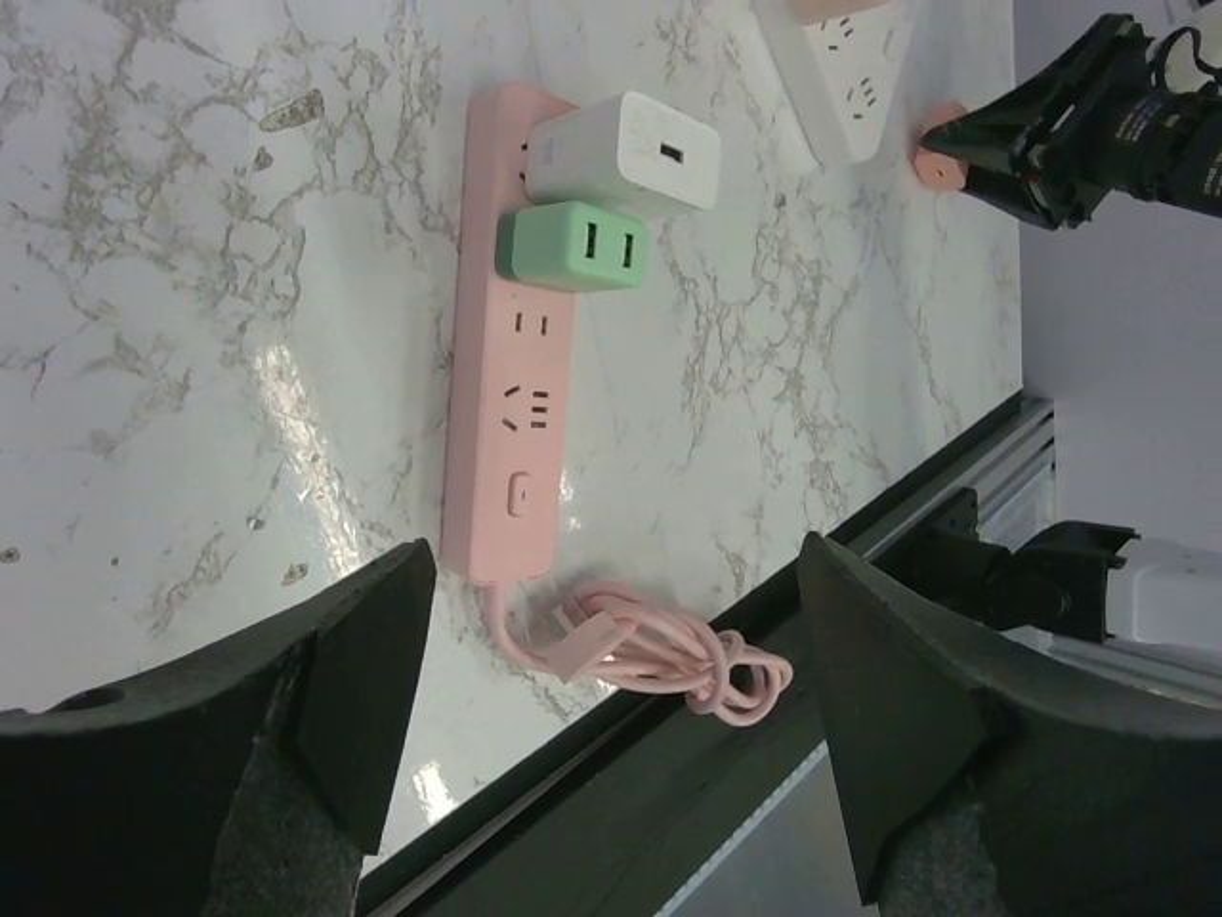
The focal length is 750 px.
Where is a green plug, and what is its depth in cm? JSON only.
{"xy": [569, 247], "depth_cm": 26.3}
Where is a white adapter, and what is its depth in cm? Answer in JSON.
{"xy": [631, 153], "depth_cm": 26.1}
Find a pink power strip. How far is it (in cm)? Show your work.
Location: (510, 325)
Opposite edges: (498, 584), (528, 86)
Apparent span = √((528 - 498)² + (584 - 86)²) = 499 px
Physical span ≈ 20.1 cm
Distance from the camera = focal length × physical span / apparent span = 750 × 20.1 / 499 = 30.2 cm
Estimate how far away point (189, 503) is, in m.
0.256
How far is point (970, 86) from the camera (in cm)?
59.3
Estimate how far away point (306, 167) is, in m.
0.269
